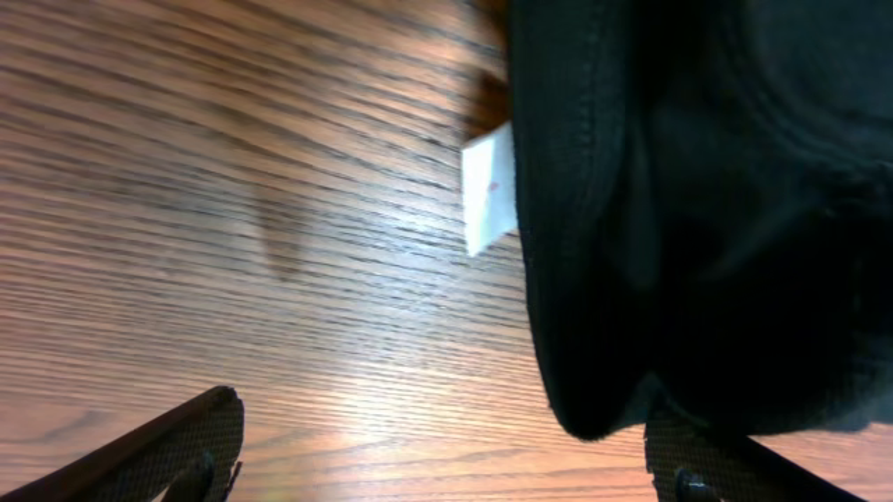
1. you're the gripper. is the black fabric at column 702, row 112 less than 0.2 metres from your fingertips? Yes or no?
yes
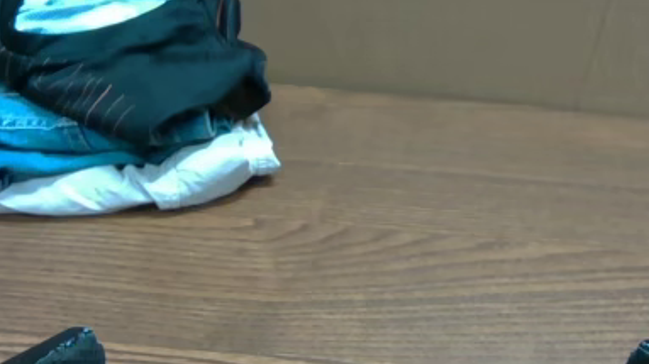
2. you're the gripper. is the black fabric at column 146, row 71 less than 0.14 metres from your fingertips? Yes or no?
no
